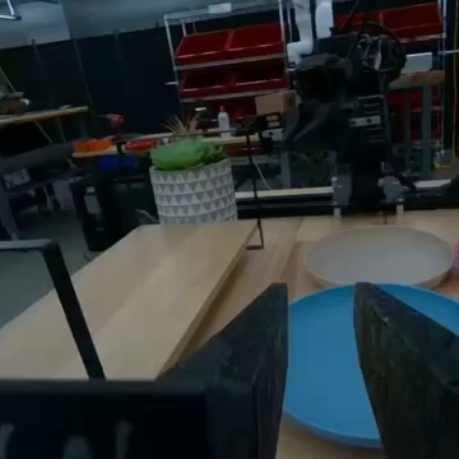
**Question:** If the left half of the photo were blacked out, could you still see the part of the light blue plate @ 328,406?
**Answer:** Yes

**Question:** Want the wooden board @ 149,286 closer to the image centre? Push it from which side, left or right?
**Answer:** Left

